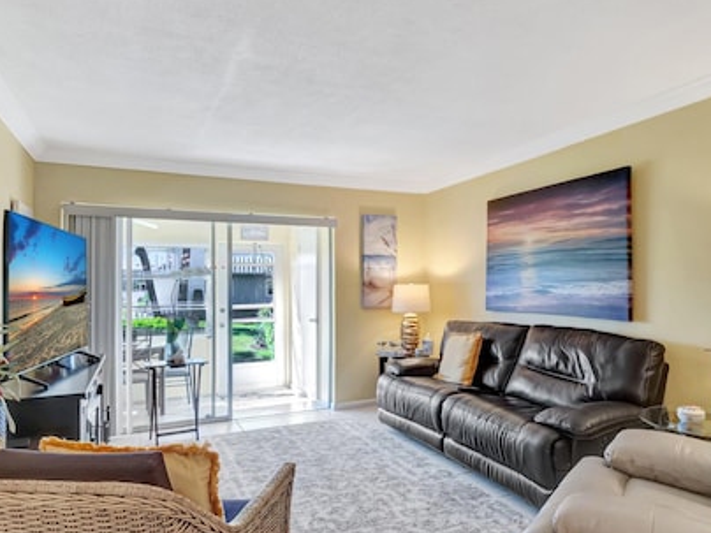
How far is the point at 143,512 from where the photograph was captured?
1219 mm

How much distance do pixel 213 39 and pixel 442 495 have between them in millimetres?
2847

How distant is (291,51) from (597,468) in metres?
2.41

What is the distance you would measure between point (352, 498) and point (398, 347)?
251 cm

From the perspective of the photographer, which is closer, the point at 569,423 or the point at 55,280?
the point at 569,423

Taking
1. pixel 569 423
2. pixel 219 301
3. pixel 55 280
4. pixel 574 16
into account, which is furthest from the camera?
pixel 219 301

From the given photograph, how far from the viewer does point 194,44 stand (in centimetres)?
265

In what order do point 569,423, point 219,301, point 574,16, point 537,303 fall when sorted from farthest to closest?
point 219,301
point 537,303
point 569,423
point 574,16

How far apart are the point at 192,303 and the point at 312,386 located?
1.65 metres

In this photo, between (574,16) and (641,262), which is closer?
(574,16)

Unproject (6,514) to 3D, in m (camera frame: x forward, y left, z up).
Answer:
(1.25, 0.80, -0.57)

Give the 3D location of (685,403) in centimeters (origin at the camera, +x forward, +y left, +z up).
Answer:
(311, -204, -85)

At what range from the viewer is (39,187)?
4666 millimetres

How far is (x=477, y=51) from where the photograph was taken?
104 inches

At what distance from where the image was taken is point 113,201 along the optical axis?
16.0 feet

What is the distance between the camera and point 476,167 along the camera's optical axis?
5.10 meters

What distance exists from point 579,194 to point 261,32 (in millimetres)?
2570

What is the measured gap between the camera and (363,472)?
3637mm

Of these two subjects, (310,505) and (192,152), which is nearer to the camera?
(310,505)

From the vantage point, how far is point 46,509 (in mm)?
1241

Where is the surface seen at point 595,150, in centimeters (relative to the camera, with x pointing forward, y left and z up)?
(382, -178, 86)

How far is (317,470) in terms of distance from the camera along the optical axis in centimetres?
371

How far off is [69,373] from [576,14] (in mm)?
3525
